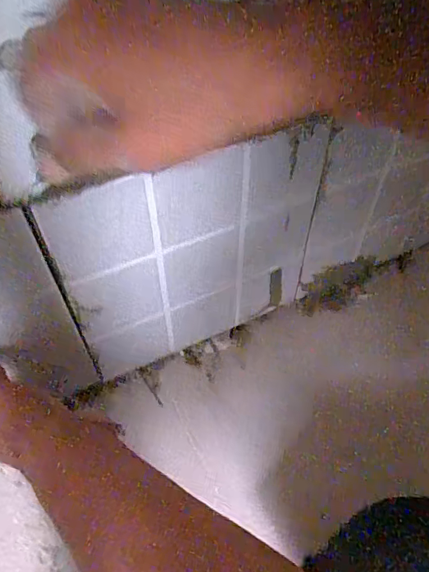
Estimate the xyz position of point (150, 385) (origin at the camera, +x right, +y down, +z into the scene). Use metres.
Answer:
(-0.071, 0.111, 0.489)

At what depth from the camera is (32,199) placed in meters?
0.296

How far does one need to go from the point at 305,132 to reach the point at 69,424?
0.935 feet

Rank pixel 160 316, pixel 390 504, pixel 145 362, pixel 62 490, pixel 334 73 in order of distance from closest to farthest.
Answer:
pixel 62 490
pixel 334 73
pixel 390 504
pixel 160 316
pixel 145 362

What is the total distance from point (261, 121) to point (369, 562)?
35.0 cm

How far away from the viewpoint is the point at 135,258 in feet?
1.223

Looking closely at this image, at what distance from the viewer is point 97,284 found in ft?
1.233

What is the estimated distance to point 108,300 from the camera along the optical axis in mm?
394

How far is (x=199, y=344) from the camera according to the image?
521mm

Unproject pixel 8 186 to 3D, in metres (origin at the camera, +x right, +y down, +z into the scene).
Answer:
(-0.134, -0.065, 0.287)

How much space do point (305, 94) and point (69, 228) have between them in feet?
0.647

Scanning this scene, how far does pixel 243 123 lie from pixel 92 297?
191 millimetres

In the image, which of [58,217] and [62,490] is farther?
[58,217]

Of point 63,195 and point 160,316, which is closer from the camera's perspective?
point 63,195

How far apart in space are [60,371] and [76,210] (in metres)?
0.186

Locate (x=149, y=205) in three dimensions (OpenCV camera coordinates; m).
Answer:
(-0.050, -0.061, 0.338)

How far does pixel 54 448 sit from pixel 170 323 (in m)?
0.199

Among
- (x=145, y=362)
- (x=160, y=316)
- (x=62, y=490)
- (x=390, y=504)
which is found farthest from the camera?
(x=145, y=362)

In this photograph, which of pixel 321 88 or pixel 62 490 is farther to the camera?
pixel 321 88

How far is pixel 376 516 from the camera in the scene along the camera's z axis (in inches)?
14.38

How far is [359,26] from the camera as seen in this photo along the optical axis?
25.6cm

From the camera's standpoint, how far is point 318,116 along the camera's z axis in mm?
340

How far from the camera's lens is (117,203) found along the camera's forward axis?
323 millimetres
